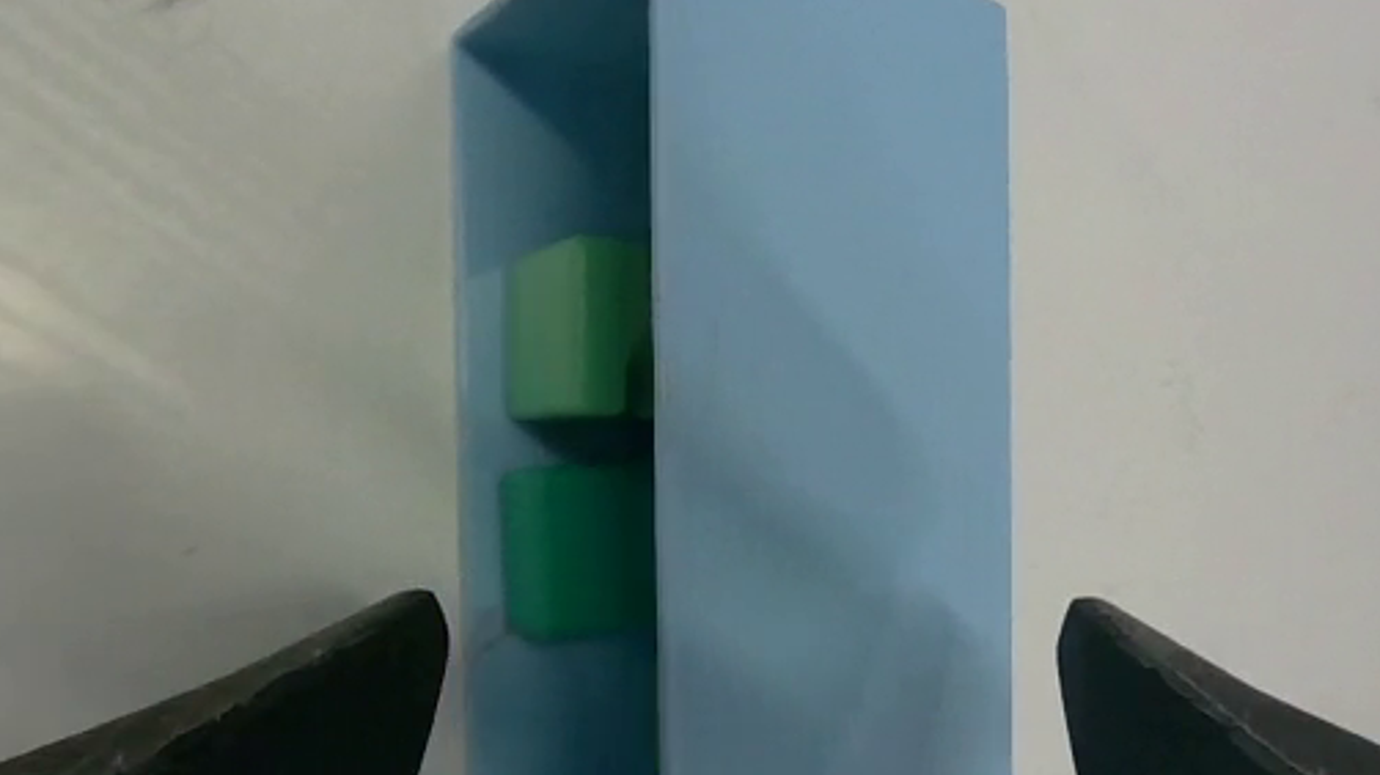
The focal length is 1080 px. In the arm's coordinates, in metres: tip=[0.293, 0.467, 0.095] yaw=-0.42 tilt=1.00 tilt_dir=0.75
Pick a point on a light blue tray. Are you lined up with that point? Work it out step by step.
Light blue tray: pixel (820, 520)
Where the gripper would land if lowered straight down: (736, 620)
Error right in the image ≈ 0.014 m
Error up in the image ≈ 0.014 m
Image right, in the arm's axes = (cos(yaw), sin(yaw)) = (cos(-0.42), sin(-0.42)) = (0.913, -0.408)
Image up, in the arm's axes = (-sin(yaw), cos(yaw)) = (0.408, 0.913)
Move = error right × image right + error up × image up = 0.014 × (0.913, -0.408) + 0.014 × (0.408, 0.913) = (0.018, 0.007) m
Target = tip + move = (0.293, 0.467) + (0.018, 0.007) = (0.311, 0.474) m
Distance to move = √(0.018² + 0.007²) = 0.019 m
Lined up (within 0.02 m)? 0.019 < 0.02, so yes
